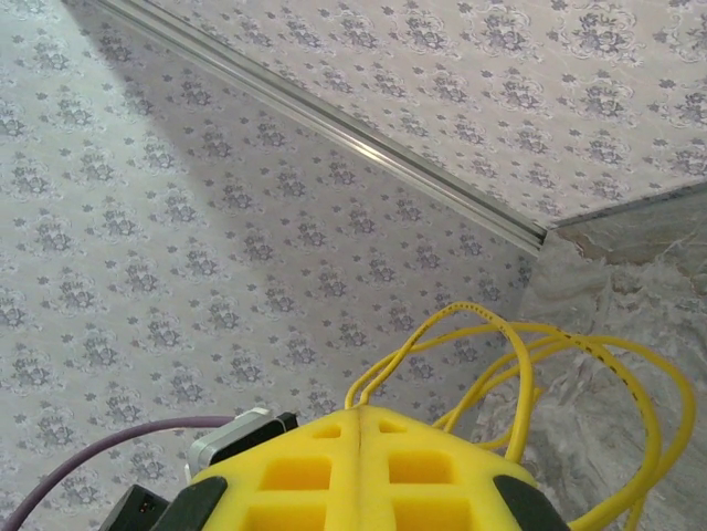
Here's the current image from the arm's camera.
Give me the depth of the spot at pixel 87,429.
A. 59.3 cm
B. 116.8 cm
A
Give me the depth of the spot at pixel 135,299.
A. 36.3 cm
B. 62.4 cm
B
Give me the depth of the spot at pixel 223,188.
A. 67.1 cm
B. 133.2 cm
A
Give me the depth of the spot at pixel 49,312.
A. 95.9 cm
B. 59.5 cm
B
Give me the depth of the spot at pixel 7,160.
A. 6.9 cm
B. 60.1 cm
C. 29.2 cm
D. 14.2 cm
B
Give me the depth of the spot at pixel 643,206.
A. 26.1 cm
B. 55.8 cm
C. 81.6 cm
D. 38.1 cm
B
